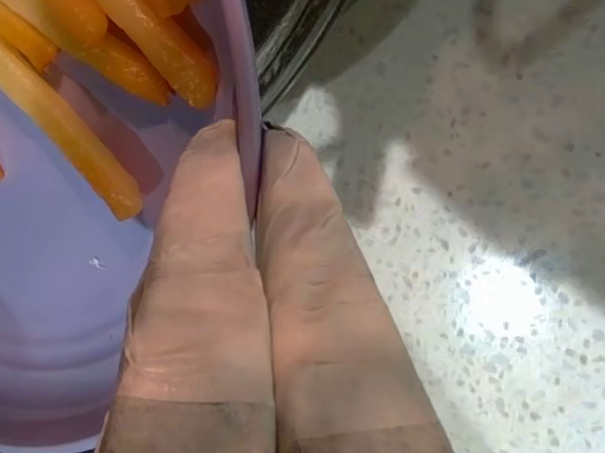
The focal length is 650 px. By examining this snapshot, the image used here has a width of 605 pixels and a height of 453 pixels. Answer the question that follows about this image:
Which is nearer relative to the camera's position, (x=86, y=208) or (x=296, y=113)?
(x=86, y=208)

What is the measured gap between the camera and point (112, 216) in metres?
0.153

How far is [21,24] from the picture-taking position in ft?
0.434

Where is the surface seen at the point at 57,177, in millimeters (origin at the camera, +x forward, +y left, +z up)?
(154, 61, 12)

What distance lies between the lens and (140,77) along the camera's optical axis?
131 mm

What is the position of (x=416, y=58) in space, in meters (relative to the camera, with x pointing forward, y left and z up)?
(0.196, -0.033, 0.050)

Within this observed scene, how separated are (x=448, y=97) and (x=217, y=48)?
0.306ft

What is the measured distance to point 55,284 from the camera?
0.538 ft

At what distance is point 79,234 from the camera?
0.517 feet

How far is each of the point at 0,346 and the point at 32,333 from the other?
0.011m

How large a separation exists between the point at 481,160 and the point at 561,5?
0.046m

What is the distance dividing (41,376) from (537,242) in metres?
0.143

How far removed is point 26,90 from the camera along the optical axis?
13.5cm

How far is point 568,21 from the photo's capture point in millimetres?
180

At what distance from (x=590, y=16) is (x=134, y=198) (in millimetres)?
125

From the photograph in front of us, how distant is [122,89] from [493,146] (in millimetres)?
110

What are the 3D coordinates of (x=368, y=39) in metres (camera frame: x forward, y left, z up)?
(0.200, -0.019, 0.057)

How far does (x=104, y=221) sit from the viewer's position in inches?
6.06

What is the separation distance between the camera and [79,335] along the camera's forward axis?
0.535ft
